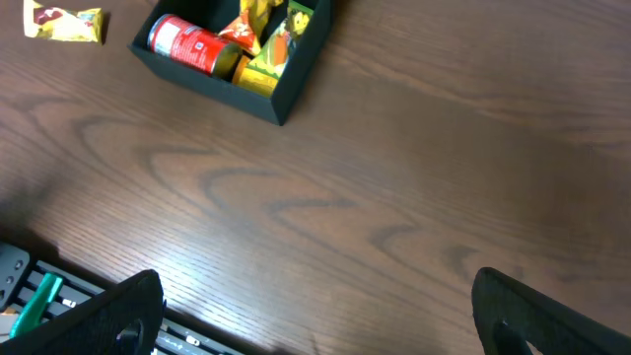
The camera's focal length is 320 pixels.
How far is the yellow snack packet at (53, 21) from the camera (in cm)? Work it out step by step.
Actual size ≈ 10.8 cm
Edges: (24, 18), (102, 27)
Apparent size = √((102 − 24)² + (27 − 18)²) = 79 px
Distance from the camera = focal length × actual size / apparent size = 320 × 10.8 / 79 = 43.7 cm
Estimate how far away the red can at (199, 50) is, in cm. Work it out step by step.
Actual size ≈ 11.1 cm
Edges: (151, 27), (234, 66)
Apparent size = √((234 − 151)² + (66 − 27)²) = 92 px
Distance from the camera = focal length × actual size / apparent size = 320 × 11.1 / 92 = 38.6 cm
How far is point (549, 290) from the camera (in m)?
0.378
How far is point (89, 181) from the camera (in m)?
0.431
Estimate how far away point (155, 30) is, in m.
0.401
